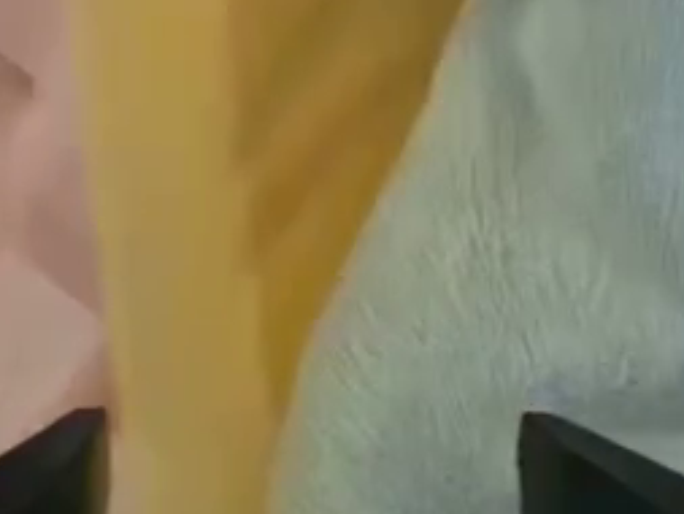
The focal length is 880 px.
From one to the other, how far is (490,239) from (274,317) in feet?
0.221

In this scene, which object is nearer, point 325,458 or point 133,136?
point 325,458

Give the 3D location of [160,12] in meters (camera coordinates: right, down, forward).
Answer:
(-0.037, -0.049, 0.176)

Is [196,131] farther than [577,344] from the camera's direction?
Yes

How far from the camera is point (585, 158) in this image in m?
0.126

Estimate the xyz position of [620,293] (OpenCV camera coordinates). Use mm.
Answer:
(38, 5, 126)

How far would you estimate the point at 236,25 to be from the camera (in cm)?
17.6

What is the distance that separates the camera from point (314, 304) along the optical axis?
183mm

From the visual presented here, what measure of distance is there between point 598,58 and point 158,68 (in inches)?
3.54

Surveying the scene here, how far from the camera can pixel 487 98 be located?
0.420 ft

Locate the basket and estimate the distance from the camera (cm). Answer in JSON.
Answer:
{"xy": [174, 206], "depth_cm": 18.1}

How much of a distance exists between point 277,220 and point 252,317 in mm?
21

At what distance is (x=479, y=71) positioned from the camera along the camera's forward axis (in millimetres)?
129

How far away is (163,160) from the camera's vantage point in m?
0.179

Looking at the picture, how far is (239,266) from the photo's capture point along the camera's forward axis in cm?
18.3

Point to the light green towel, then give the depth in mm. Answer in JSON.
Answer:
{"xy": [661, 206], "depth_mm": 124}

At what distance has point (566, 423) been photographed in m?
0.104
